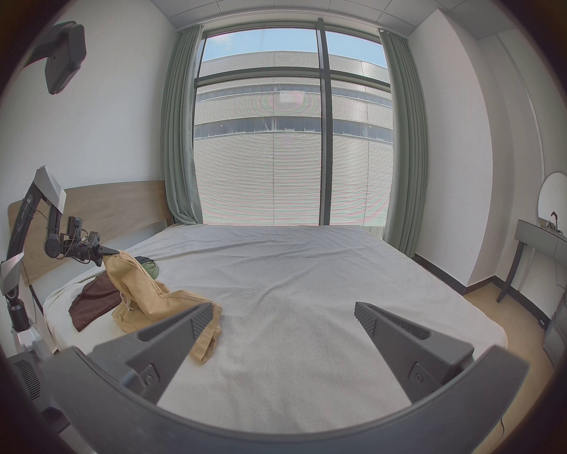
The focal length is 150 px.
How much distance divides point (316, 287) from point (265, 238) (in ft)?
2.068

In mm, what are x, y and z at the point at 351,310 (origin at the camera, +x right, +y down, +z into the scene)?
(214, 264, 424)

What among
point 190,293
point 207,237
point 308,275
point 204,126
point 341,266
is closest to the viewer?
point 190,293

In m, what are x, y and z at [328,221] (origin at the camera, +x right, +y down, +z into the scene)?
(0.443, -0.053, 1.483)

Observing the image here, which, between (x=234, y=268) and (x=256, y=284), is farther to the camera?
(x=234, y=268)

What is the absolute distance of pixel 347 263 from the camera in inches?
28.76

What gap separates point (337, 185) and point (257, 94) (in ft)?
4.078

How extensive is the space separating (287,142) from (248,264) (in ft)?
4.016

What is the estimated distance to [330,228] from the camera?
134.1 cm

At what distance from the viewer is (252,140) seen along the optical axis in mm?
1372

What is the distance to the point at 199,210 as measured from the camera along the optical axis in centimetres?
148.1

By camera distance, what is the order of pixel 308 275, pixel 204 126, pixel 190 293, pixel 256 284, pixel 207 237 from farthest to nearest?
pixel 204 126, pixel 207 237, pixel 308 275, pixel 256 284, pixel 190 293

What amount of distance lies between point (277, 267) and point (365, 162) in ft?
4.406

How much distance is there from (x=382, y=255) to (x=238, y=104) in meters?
1.816

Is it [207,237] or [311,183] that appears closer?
[207,237]

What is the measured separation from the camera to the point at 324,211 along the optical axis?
1465 millimetres

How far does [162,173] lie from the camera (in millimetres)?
1258

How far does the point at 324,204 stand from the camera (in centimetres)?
144.8

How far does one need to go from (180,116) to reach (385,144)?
2.089 metres

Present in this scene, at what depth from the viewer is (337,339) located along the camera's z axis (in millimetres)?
332

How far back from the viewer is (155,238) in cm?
103.2

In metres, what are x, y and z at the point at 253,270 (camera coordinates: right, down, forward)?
(-0.138, 0.197, 0.687)

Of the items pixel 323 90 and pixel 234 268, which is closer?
pixel 234 268
